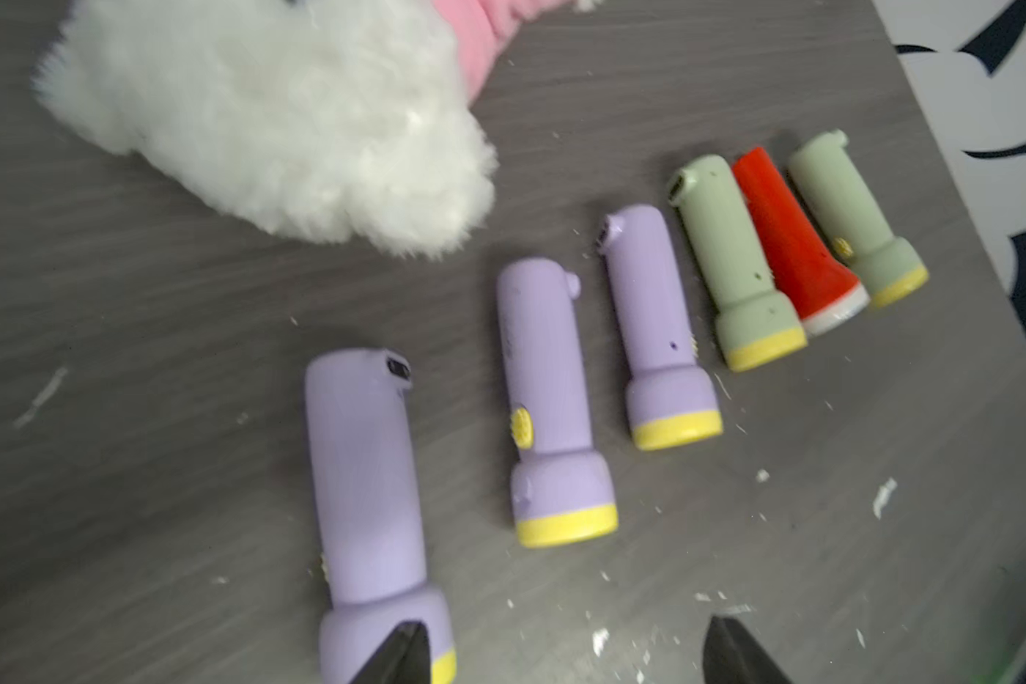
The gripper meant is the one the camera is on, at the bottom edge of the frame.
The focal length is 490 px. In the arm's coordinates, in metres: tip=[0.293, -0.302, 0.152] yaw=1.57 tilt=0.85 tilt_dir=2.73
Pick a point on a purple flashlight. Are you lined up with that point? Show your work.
Purple flashlight: pixel (563, 490)
Spot straight below the gripper: (447, 590)
Error right in the image ≈ 0.042 m
Error up in the image ≈ 0.035 m
Image right, in the arm's axes = (cos(yaw), sin(yaw)) = (cos(1.57), sin(1.57)) = (0.001, 1.000)
Image up, in the arm's axes = (-sin(yaw), cos(yaw)) = (-1.000, 0.001)
Move = error right × image right + error up × image up = 0.042 × (0.001, 1.000) + 0.035 × (-1.000, 0.001) = (-0.035, 0.042) m
Goal = tip + move = (0.293, -0.302) + (-0.035, 0.042) = (0.258, -0.260) m
Distance to move = √((-0.035)² + 0.042²) = 0.055 m
Lined up (within 0.02 m)? 0.055 ≥ 0.02, so no
